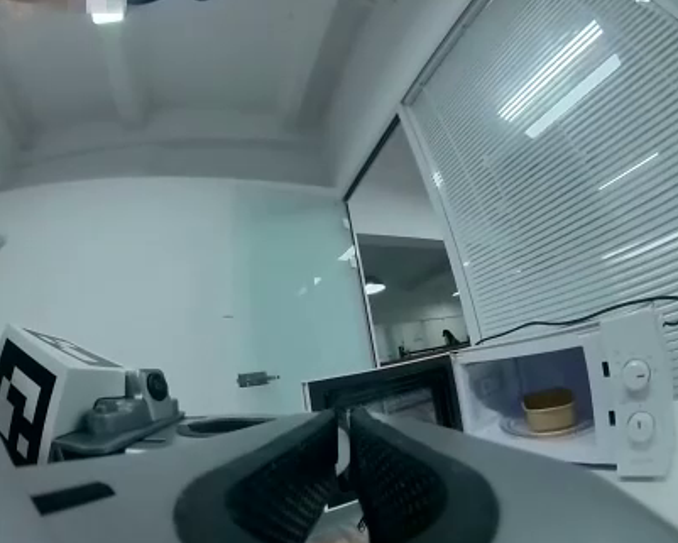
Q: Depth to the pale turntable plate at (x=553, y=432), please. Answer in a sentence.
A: Measured from the camera, the pale turntable plate at (x=553, y=432) is 356 mm away.
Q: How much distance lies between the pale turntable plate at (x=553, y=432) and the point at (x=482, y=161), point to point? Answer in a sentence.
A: The pale turntable plate at (x=553, y=432) and the point at (x=482, y=161) sit about 932 mm from each other.
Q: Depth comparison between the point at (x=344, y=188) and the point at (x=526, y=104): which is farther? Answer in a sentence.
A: Given the point at (x=344, y=188) and the point at (x=526, y=104), the farther one from the lens is the point at (x=344, y=188).
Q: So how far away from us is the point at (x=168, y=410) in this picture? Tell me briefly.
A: The point at (x=168, y=410) sits 132 mm from the camera.
